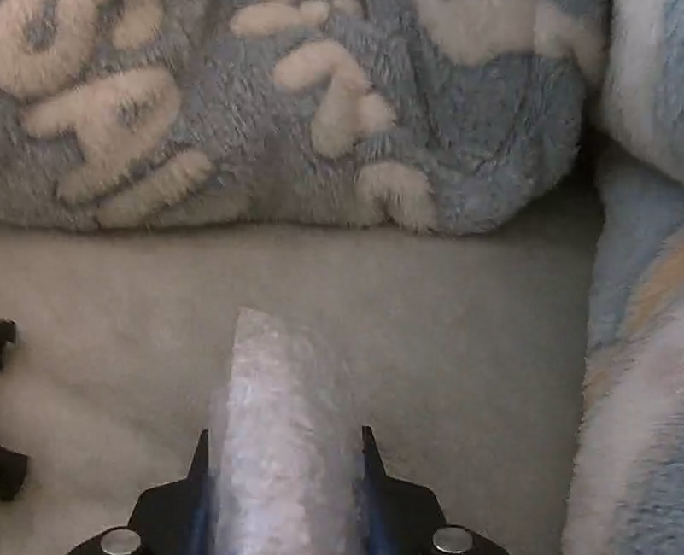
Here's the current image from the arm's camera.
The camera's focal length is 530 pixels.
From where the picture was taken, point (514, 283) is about 16.1 cm away.
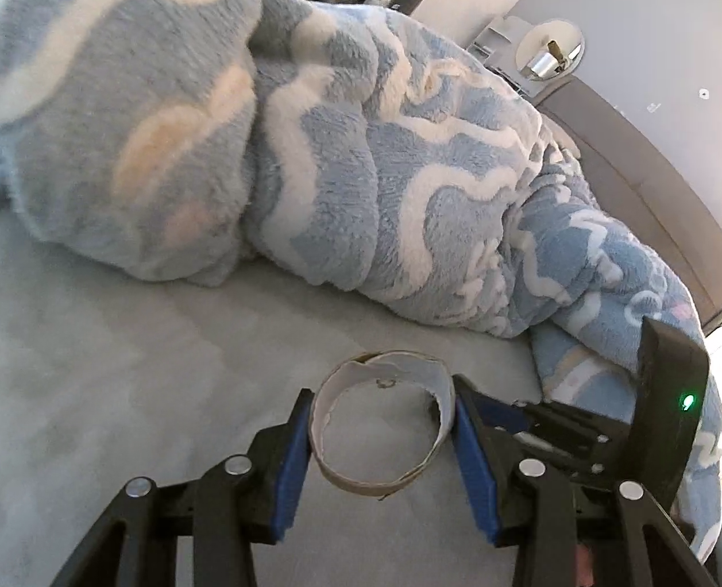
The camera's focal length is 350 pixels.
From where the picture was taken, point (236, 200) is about 14.5 cm away.
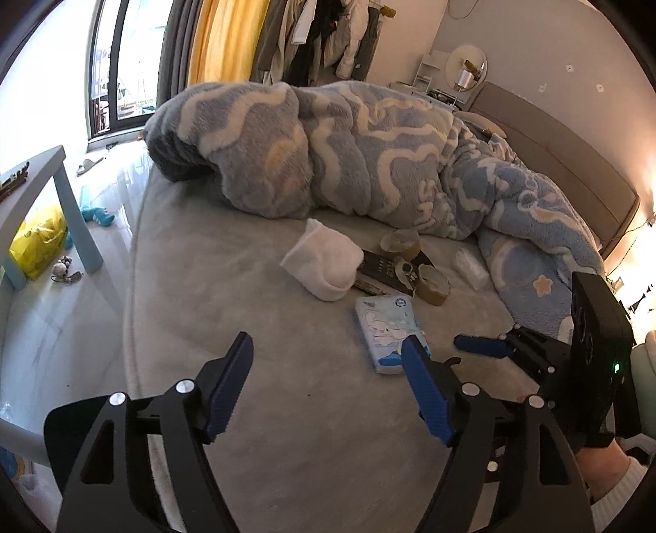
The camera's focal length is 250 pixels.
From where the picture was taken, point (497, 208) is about 33.5 cm away.
